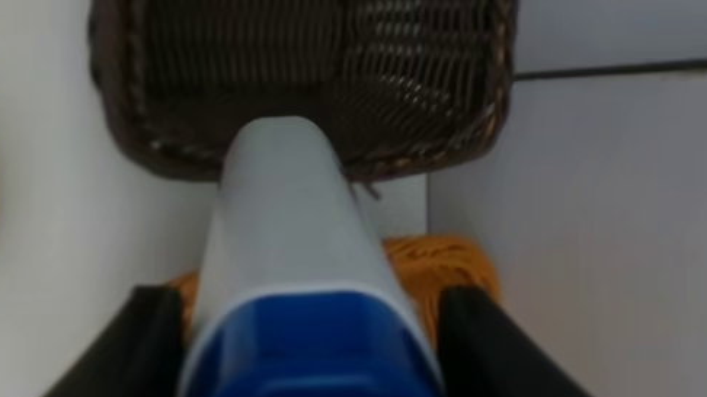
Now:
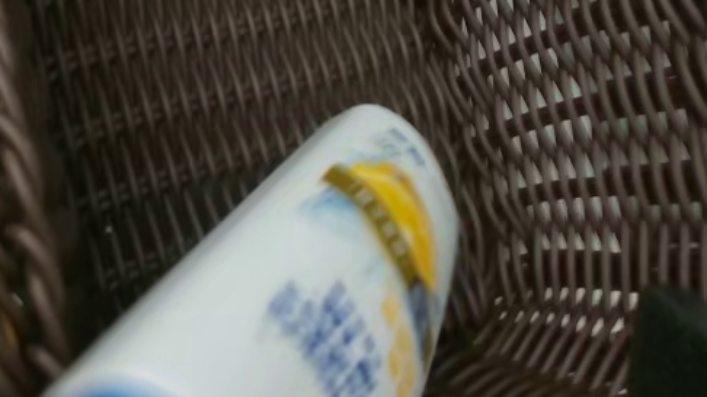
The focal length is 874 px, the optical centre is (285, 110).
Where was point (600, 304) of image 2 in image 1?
[391, 83]
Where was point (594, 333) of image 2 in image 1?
[383, 97]
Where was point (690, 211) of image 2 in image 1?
[451, 37]
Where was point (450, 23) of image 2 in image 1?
out of view
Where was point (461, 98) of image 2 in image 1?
out of view
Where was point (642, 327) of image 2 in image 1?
on the gripper
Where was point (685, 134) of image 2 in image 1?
out of view
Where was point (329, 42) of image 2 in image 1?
out of view
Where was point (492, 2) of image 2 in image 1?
out of view
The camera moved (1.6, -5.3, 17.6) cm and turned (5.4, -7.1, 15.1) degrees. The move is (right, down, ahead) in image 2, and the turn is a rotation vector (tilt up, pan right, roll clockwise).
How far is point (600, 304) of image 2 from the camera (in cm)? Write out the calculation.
Match in image 1: (391, 83)
Lens distortion: small
Without the rotation = (391, 83) rotated by (-5.4, 7.1, -15.1) degrees = (502, 123)
Shift in y = 123 - 304 = -181 px
Pixels from centre = 123 - 110 = 13 px
Depth = (focal length * move down - pixels from centre * move ahead) / shift = (874 * (-5.3) - 13 * 17.6) / (-181) = (-4632.2 - 228.8) / (-181) = -4861 / (-181) = 26.9 cm
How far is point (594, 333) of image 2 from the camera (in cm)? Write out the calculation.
Match in image 1: (383, 97)
Lens distortion: small
Without the rotation = (383, 97) rotated by (-5.4, 7.1, -15.1) degrees = (498, 139)
Shift in y = 139 - 333 = -194 px
Pixels from centre = 139 - 110 = 29 px
Depth = (focal length * move down - pixels from centre * move ahead) / shift = (874 * (-5.3) - 29 * 17.6) / (-194) = (-4632.2 - 510.4) / (-194) = -5142.6 / (-194) = 26.5 cm
